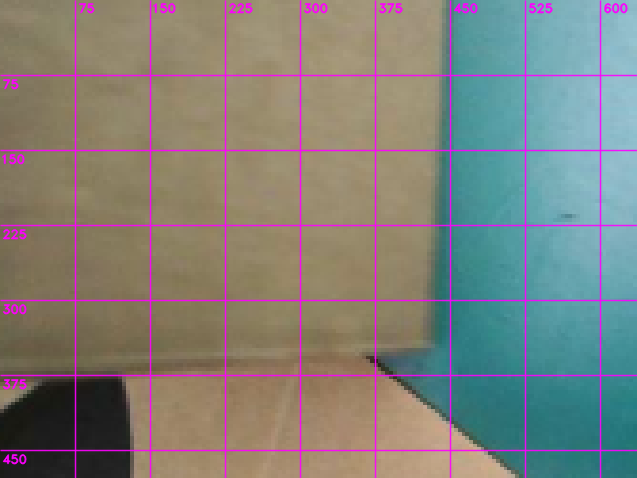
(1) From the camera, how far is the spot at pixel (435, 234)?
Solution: about 0.217 m
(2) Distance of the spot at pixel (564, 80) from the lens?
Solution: about 0.212 m
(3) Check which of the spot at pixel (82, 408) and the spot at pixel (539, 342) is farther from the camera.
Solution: the spot at pixel (539, 342)
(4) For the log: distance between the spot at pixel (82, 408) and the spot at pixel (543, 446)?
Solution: about 0.126 m
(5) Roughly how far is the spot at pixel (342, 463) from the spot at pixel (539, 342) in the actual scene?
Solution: about 0.054 m
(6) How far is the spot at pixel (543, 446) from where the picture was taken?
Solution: about 0.208 m
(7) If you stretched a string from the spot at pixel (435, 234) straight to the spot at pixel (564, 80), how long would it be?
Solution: about 0.047 m
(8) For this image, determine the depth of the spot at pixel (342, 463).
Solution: about 0.222 m
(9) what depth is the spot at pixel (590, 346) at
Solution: about 0.206 m
